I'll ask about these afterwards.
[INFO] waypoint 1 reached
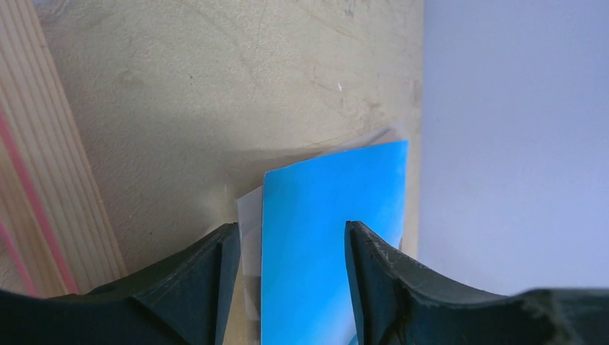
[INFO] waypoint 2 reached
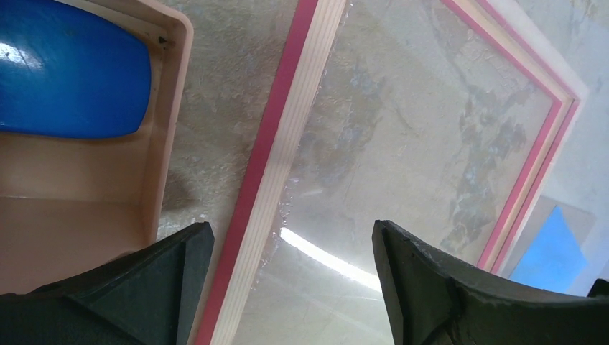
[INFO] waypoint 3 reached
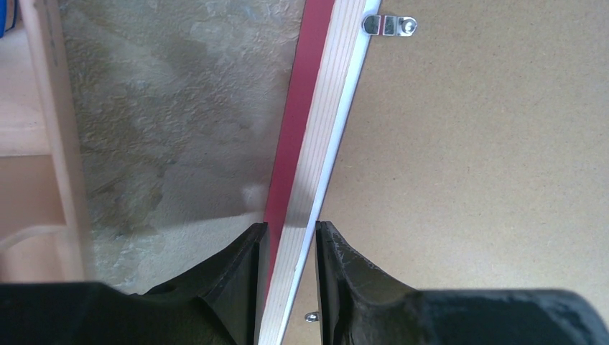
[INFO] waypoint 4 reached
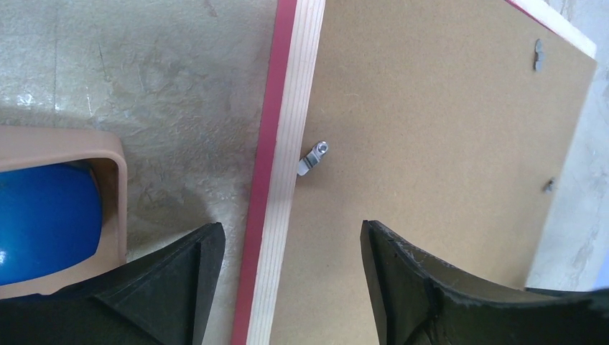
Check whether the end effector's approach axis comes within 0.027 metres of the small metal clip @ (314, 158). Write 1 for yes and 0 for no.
1
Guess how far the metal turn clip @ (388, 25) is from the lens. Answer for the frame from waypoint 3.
0.136 metres.
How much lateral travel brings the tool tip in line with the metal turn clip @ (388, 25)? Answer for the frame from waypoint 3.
Right: 0.043 metres.
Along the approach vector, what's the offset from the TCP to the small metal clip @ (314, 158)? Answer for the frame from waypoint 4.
0.040 metres.
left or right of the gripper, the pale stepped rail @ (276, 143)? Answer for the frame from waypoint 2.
Left.
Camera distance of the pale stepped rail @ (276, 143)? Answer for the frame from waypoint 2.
0.173 metres.
